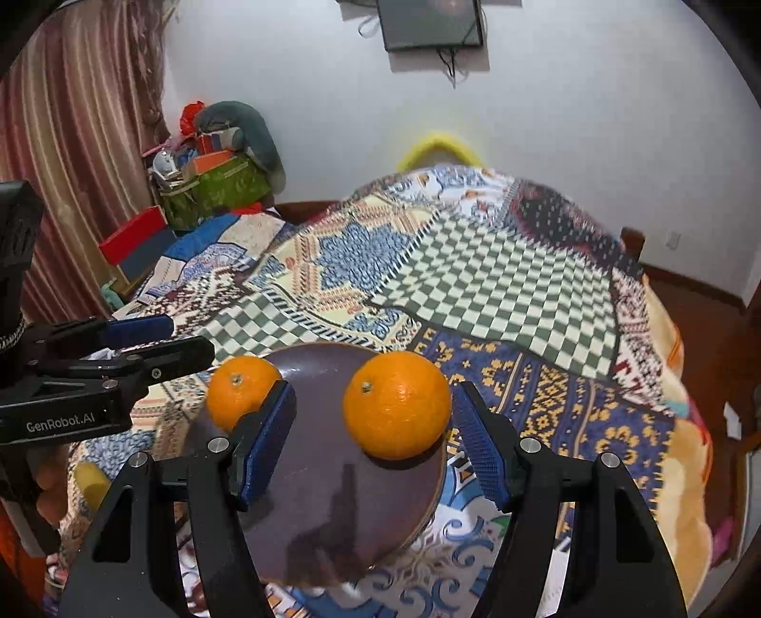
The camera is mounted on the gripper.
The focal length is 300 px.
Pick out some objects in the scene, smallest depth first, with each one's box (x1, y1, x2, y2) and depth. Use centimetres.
orange fruit: [343, 351, 451, 460]; 15.3 cm
dark purple plate: [186, 342, 446, 587]; 15.5 cm
orange fruit: [206, 356, 282, 433]; 18.8 cm
patchwork bedspread: [71, 166, 711, 618]; 30.5 cm
yellow curved object: [397, 132, 484, 173]; 108.7 cm
red box: [196, 133, 224, 154]; 119.2 cm
green bag: [159, 155, 271, 231]; 133.0 cm

